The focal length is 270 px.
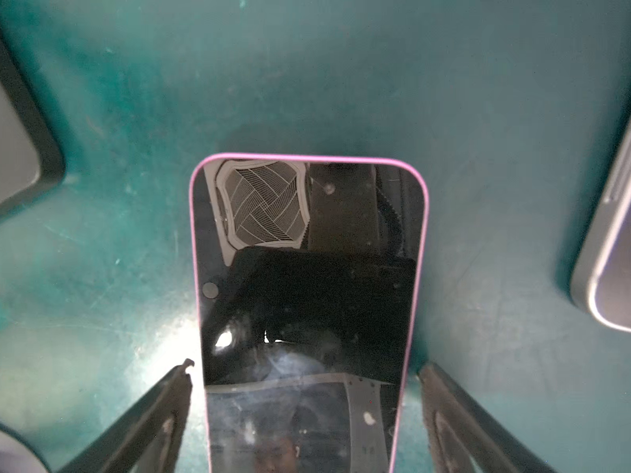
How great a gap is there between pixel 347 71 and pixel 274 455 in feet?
0.427

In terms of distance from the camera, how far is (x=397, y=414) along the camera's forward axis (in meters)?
0.096

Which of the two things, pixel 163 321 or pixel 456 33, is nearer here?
pixel 456 33

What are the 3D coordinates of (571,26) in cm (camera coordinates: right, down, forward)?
(7.0, -5.4, 7.3)

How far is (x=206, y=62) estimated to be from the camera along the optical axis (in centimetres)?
8.1

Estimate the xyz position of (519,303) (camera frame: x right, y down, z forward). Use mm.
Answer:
(68, 21, 92)

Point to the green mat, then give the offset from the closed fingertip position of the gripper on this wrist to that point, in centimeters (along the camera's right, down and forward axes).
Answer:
(119, 122), offset (-6.3, -8.4, -0.8)

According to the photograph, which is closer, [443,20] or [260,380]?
[443,20]

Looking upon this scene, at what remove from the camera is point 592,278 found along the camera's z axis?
8.3 centimetres

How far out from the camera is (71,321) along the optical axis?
107 millimetres

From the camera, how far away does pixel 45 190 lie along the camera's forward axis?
0.309 ft

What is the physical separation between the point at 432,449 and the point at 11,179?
0.163 metres

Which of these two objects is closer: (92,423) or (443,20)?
(443,20)

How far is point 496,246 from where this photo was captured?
0.290 ft

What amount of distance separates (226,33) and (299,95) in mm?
28

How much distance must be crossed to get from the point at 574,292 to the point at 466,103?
6.7 centimetres

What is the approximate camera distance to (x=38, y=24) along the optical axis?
0.082 metres

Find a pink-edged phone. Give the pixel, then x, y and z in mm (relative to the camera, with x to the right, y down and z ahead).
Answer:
(307,287), at (-3, 15, 86)

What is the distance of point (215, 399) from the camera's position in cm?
9.9
